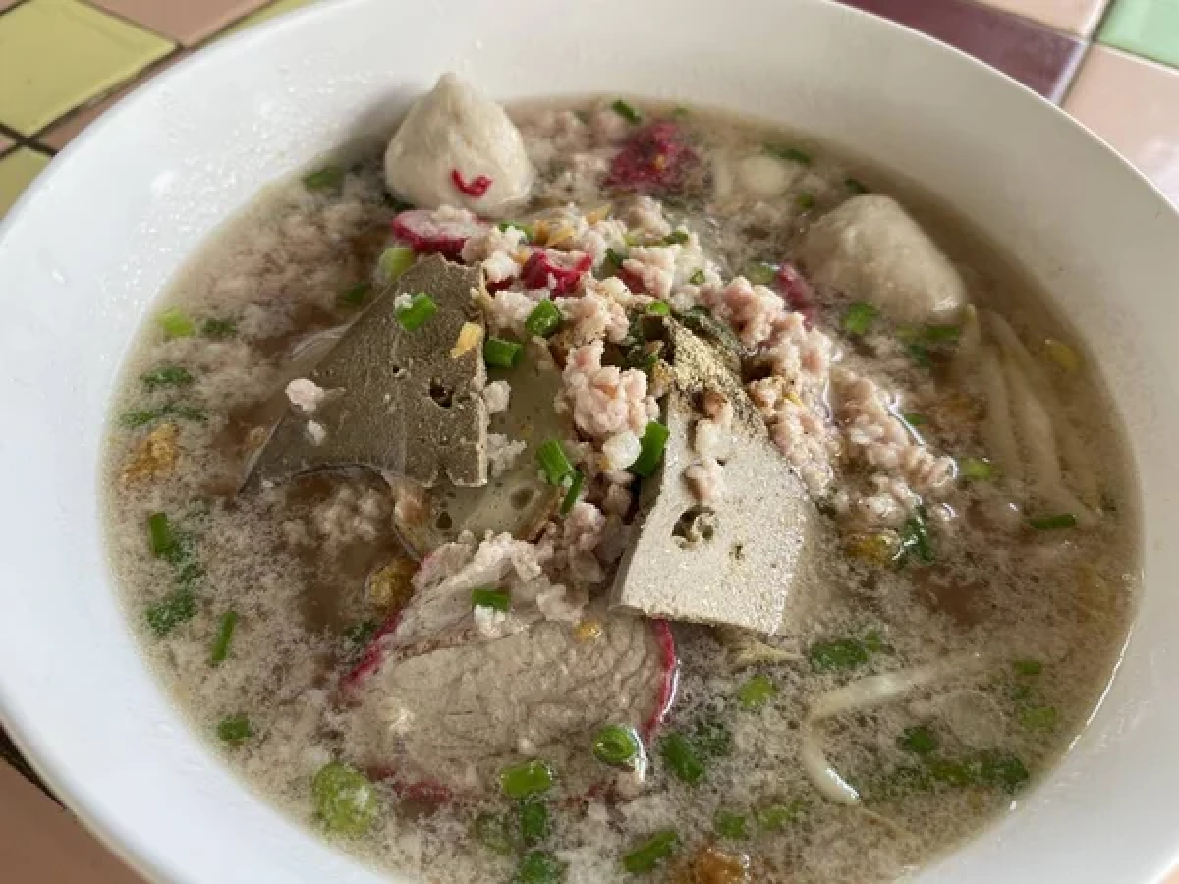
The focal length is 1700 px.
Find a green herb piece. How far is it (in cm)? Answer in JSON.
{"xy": [344, 800], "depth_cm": 24.4}
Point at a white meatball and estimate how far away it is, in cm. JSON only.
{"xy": [883, 262], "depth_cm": 31.2}
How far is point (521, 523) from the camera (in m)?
0.262
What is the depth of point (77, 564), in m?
0.256
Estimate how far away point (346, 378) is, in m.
0.280
